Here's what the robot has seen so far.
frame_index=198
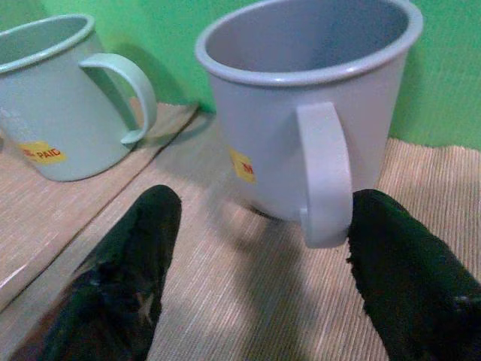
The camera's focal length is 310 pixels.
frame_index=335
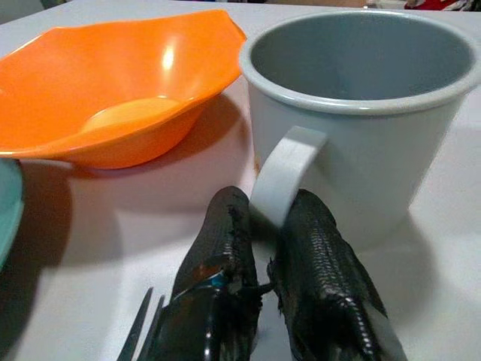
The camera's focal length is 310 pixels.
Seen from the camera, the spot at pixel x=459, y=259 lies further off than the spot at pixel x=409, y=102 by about 4.8 cm.
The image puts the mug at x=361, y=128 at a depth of 8.9 cm.
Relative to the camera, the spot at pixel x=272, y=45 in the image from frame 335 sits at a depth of 13.9 cm.
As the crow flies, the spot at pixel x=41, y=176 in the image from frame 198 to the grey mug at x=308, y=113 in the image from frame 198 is 21.9 cm.
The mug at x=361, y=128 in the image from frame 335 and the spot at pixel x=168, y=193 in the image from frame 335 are 12.5 cm apart.
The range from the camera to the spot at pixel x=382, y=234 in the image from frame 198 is 7.5 cm.
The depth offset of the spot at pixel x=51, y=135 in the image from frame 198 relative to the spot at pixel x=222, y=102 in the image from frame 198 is 6.8 cm.
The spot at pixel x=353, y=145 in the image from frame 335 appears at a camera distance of 9.3 cm.
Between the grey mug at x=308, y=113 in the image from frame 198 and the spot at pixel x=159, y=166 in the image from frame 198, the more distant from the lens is the spot at pixel x=159, y=166 in the image from frame 198.
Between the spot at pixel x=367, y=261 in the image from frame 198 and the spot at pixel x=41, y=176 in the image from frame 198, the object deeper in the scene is the spot at pixel x=41, y=176 in the image from frame 198.
